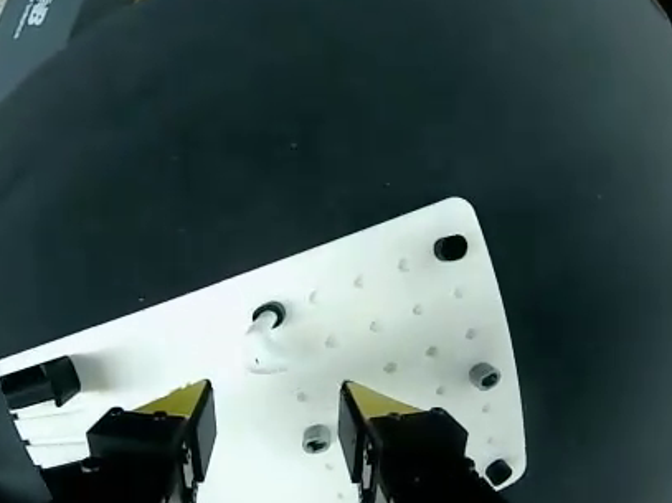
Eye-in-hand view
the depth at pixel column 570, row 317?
157 millimetres
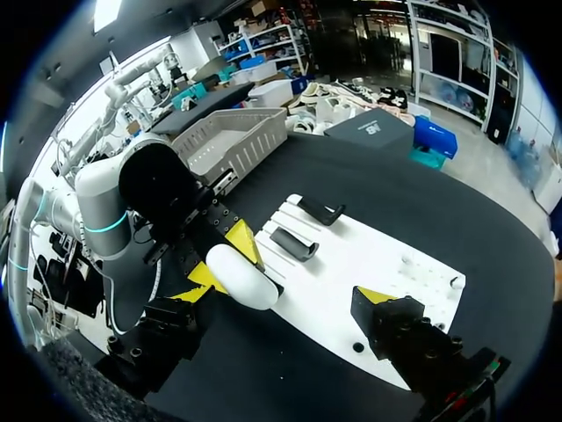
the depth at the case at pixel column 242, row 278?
104 millimetres
